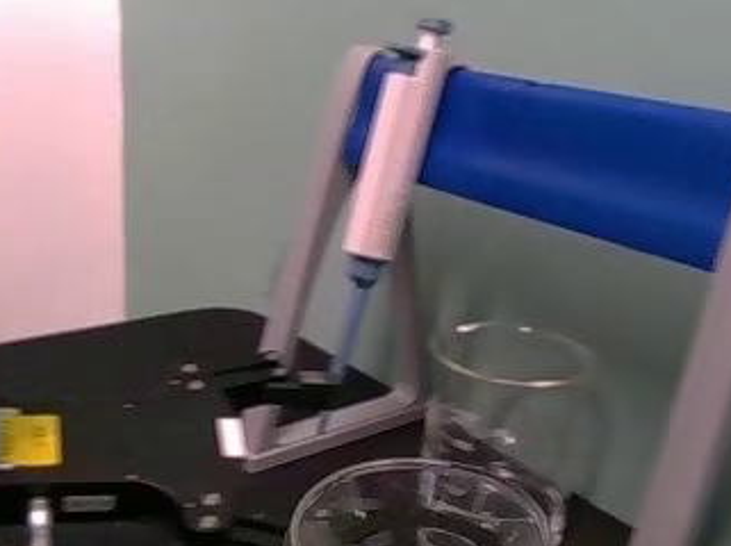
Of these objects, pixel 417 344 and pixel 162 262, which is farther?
pixel 162 262

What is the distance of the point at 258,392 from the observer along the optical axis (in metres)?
0.407

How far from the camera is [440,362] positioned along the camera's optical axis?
497 millimetres

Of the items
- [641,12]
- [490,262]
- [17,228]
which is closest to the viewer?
[641,12]

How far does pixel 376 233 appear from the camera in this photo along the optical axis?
0.502 metres

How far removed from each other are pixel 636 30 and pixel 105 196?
2.401 ft

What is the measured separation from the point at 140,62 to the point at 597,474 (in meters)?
0.687

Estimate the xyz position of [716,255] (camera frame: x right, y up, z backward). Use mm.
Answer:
(149, 7, -380)

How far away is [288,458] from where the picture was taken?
60.3 cm

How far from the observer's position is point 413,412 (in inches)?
26.70

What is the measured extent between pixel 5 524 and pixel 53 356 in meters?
0.417

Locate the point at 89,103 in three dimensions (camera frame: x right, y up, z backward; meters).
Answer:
(-0.315, 0.194, -1.028)

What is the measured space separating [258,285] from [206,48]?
0.789 ft

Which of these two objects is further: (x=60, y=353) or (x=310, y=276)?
(x=60, y=353)

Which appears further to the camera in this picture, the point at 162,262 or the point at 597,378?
the point at 162,262

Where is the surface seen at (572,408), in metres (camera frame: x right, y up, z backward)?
(0.114, -0.075, -0.492)

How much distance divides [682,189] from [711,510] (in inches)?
9.01

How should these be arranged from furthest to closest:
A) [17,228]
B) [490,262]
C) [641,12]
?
[17,228]
[490,262]
[641,12]

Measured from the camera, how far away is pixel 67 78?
1006 millimetres

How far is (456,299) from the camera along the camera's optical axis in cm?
66.6

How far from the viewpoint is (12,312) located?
1.058 metres

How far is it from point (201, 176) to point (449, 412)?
0.516 metres

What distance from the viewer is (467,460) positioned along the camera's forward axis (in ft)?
1.643
